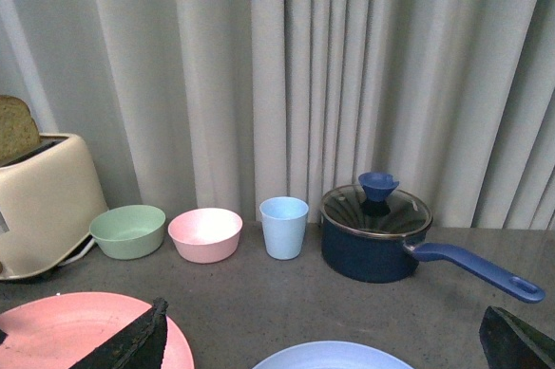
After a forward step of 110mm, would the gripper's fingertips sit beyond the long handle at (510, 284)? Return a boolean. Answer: False
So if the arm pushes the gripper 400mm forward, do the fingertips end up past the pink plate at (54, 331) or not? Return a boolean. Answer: True
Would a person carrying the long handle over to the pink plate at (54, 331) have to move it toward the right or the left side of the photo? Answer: left
